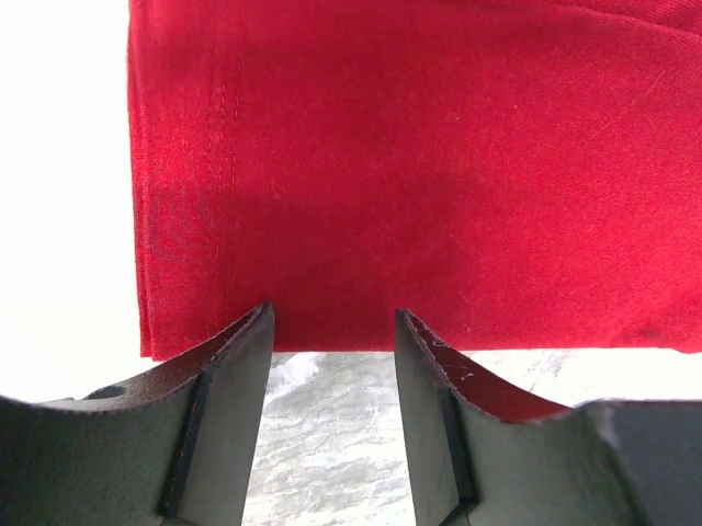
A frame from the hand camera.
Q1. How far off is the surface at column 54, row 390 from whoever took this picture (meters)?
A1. 0.149 meters

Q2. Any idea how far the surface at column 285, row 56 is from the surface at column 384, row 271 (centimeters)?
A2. 7.6 centimeters

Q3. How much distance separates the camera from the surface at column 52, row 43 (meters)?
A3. 0.106 meters

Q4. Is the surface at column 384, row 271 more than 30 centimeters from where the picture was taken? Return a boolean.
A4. false

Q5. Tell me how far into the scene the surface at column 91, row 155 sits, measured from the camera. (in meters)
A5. 0.119 meters

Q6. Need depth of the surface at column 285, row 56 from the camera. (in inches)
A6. 4.6 inches

